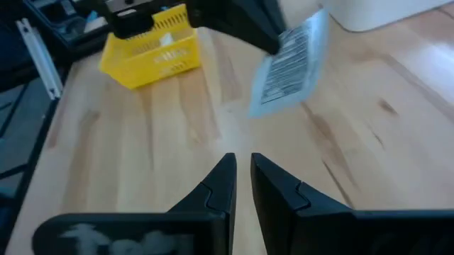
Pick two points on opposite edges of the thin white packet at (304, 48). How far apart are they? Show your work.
Actual size ≈ 6.0 cm
Endpoints: (263, 114), (327, 12)
Size in pixels = √((327 − 263)² + (114 − 12)²) = 120 px
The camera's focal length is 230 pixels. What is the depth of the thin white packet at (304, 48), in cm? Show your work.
Depth = focal length × actual size / size in pixels = 230 × 6.0 / 120 = 11.5 cm
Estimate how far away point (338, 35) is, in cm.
31.5
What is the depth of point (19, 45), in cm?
53.8
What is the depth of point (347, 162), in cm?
21.2
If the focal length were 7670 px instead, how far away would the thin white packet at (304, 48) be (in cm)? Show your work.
Depth = focal length × actual size / size in pixels = 7670 × 6.0 / 120 = 383.5 cm
